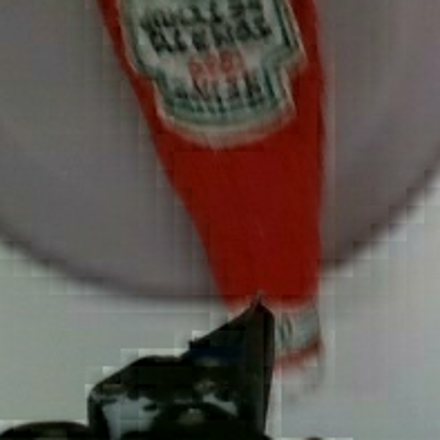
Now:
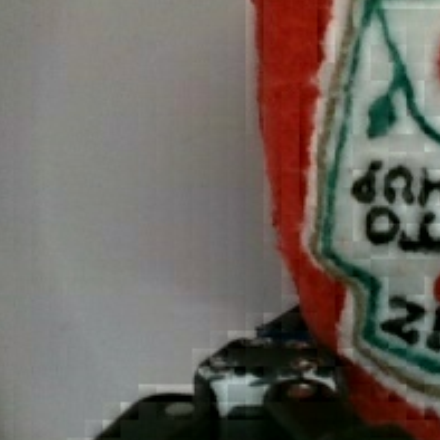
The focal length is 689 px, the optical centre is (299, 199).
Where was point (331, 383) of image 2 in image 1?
on the gripper
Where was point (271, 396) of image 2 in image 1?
on the gripper
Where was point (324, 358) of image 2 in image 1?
on the gripper
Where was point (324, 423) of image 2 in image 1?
on the gripper
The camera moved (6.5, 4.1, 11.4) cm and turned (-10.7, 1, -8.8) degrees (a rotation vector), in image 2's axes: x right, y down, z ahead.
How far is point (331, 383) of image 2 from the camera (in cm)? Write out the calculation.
Match in image 1: it moves with the camera, so can't triangulate
Depth: about 11.4 cm
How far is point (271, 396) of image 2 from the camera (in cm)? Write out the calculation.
Match in image 1: it moves with the camera, so can't triangulate
Depth: about 11.0 cm
